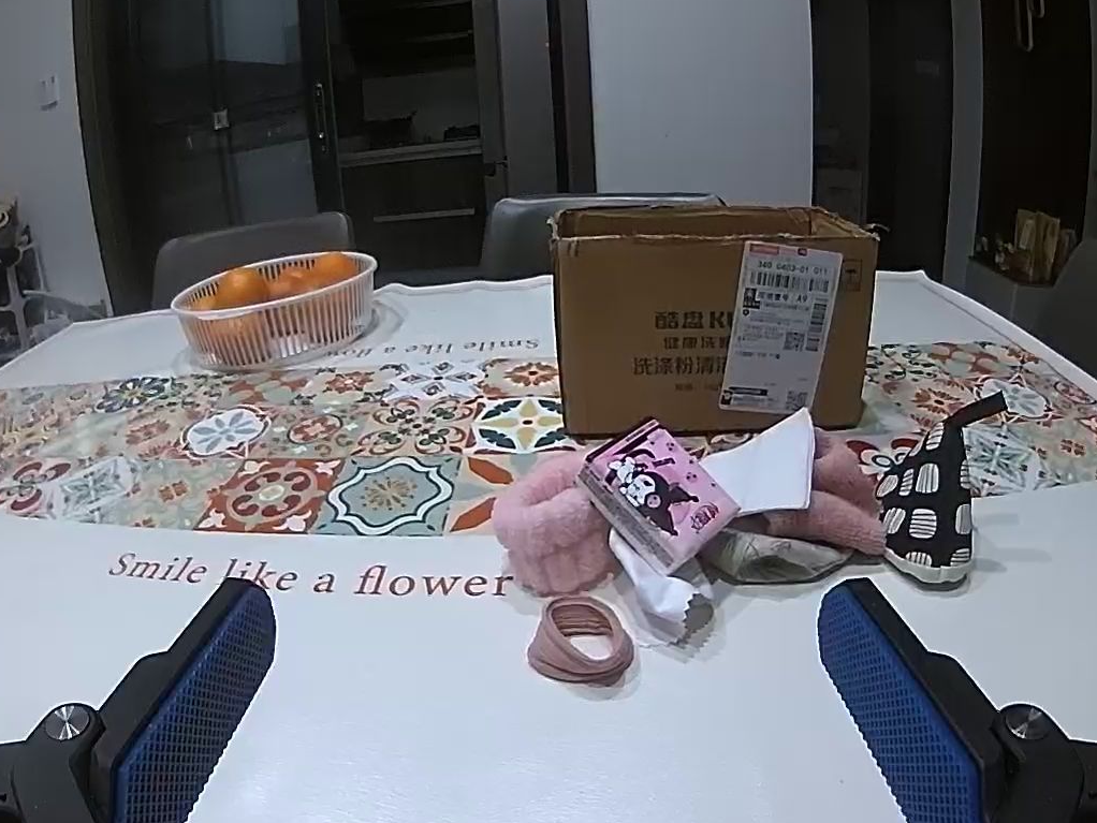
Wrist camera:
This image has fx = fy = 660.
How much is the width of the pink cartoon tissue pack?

0.069 m

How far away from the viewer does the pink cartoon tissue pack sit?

0.313 m

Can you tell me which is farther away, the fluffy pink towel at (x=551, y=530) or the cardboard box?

The cardboard box

